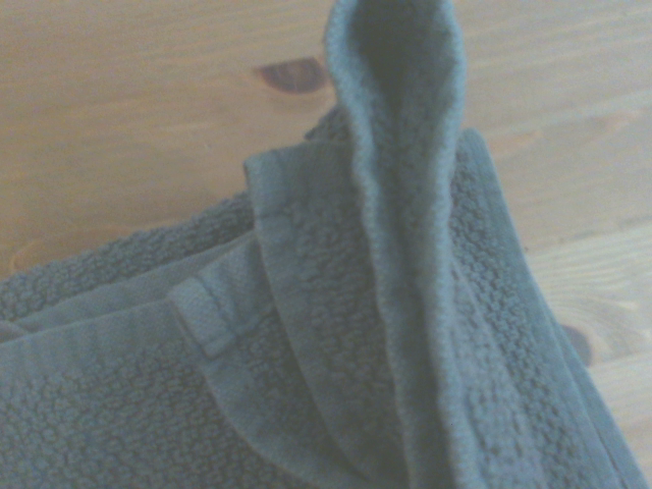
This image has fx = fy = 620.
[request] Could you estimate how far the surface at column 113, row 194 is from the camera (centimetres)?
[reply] 20.5 centimetres.
